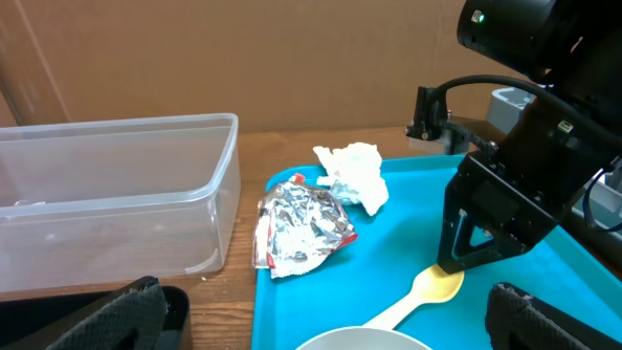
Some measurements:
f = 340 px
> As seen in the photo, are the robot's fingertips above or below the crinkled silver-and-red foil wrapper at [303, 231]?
below
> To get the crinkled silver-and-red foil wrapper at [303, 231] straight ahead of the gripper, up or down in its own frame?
down
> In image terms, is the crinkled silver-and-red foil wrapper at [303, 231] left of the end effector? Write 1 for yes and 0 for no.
1
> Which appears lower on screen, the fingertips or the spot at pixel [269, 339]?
the spot at pixel [269, 339]
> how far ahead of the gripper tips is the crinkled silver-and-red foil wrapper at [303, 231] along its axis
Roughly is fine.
about 19 cm
